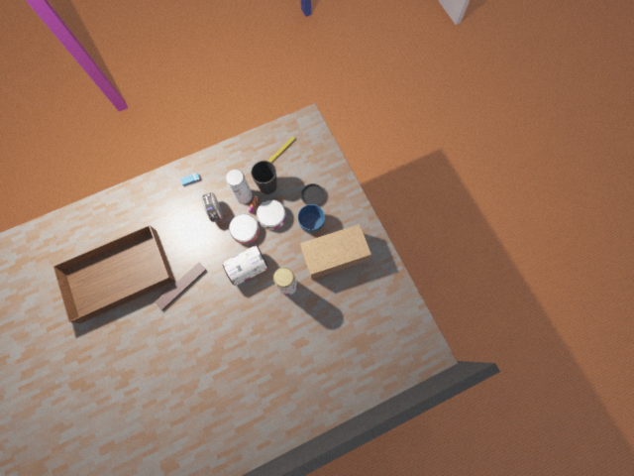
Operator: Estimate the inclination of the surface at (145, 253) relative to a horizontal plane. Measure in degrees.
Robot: 0
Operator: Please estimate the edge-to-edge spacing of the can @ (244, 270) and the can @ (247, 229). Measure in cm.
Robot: 2.8
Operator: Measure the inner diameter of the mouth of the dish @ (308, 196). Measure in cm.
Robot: 6.7
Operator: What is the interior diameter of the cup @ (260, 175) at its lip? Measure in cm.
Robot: 6.8
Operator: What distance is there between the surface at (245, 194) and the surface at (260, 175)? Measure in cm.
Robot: 8.8
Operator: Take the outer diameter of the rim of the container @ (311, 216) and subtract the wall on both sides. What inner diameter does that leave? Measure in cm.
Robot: 7.5
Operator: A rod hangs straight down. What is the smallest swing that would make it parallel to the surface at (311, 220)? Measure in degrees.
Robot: 90
